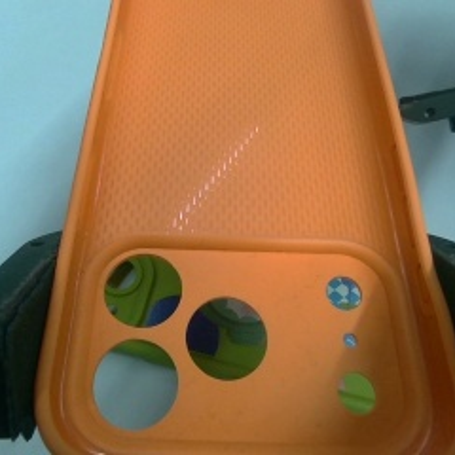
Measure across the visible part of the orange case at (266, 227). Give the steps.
Actual size ≈ 6.9 cm
Edge pixels: (65, 227), (423, 227)
Apparent size = 423 − 65 = 358 px
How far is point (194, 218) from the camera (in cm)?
8.6
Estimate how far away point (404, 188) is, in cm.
8.4
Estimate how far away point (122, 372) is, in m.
0.160
